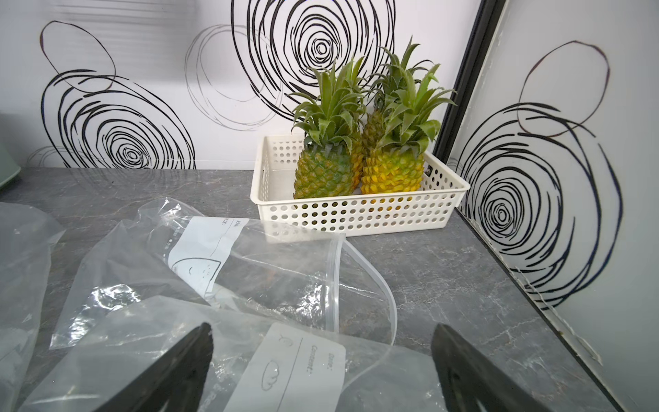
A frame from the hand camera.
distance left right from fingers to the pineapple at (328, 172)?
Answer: right by 0.2 inches
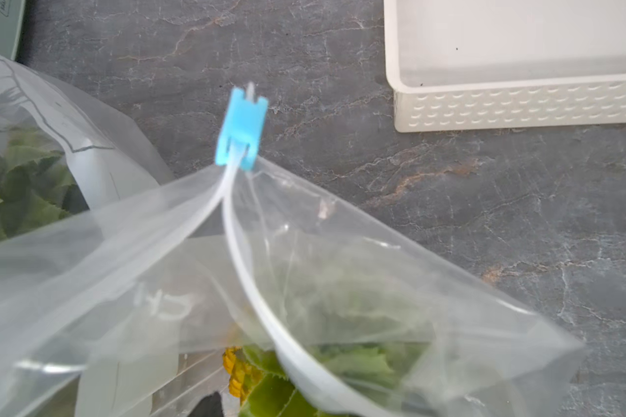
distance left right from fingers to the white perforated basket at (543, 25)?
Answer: right by 9.5 inches
